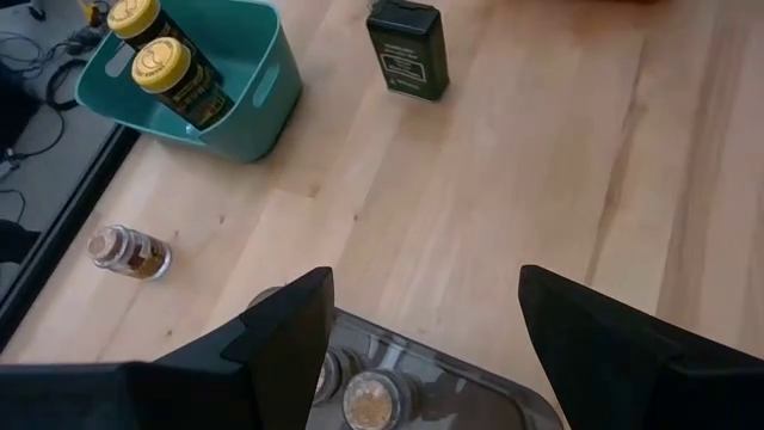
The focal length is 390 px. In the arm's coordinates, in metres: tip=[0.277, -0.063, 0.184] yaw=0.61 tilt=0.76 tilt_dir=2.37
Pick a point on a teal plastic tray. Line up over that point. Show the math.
Teal plastic tray: pixel (232, 28)
Going straight down, the gripper lands at: (447, 343)
Error right in the picture ≈ -0.199 m
Error up in the picture ≈ 0.314 m
Picture right, in the arm's axes = (cos(yaw), sin(yaw)) = (cos(0.61), sin(0.61)) = (0.820, 0.573)
Picture up, in the arm's axes = (-sin(yaw), cos(yaw)) = (-0.573, 0.820)
Move = error right × picture right + error up × picture up = -0.199 × (0.820, 0.573) + 0.314 × (-0.573, 0.820) = (-0.343, 0.143) m
New position = tip + move = (0.277, -0.063) + (-0.343, 0.143) = (-0.066, 0.080) m
Length of the move = √((-0.343)² + 0.143²) = 0.372 m
Lined up to begin with (within 0.02 m)? 0.372 ≥ 0.02, so no
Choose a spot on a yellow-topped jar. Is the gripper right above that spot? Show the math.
Yellow-topped jar: pixel (171, 77)
Going straight down, the gripper lands at: (447, 343)
Error right in the picture ≈ -0.206 m
Error up in the picture ≈ 0.203 m
Picture right, in the arm's axes = (cos(yaw), sin(yaw)) = (cos(0.61), sin(0.61)) = (0.820, 0.573)
Picture up, in the arm's axes = (-sin(yaw), cos(yaw)) = (-0.573, 0.820)
Move = error right × picture right + error up × picture up = -0.206 × (0.820, 0.573) + 0.203 × (-0.573, 0.820) = (-0.285, 0.048) m
New position = tip + move = (0.277, -0.063) + (-0.285, 0.048) = (-0.008, -0.015) m
Length of the move = √((-0.285)² + 0.048²) = 0.289 m
Lined up (within 0.02 m)? 0.289 ≥ 0.02, so no
